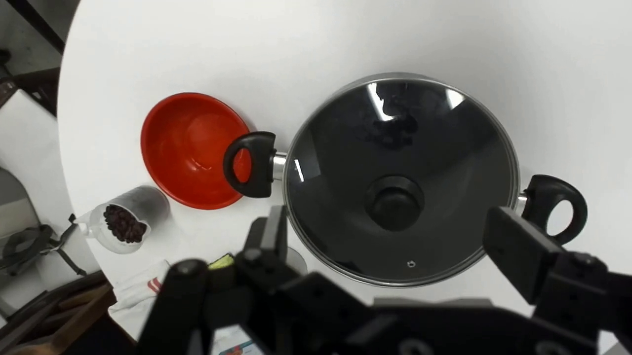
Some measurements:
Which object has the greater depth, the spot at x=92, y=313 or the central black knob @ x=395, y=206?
spot at x=92, y=313
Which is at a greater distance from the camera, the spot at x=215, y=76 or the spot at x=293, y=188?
spot at x=215, y=76
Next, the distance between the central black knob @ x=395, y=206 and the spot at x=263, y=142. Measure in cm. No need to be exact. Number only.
16
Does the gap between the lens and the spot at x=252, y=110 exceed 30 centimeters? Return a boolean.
True
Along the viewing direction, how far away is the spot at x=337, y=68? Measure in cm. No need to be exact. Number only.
46
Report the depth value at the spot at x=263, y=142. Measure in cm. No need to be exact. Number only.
41
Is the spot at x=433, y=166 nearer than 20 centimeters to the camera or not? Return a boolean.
False
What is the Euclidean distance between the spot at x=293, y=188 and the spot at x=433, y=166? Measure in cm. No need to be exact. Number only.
16
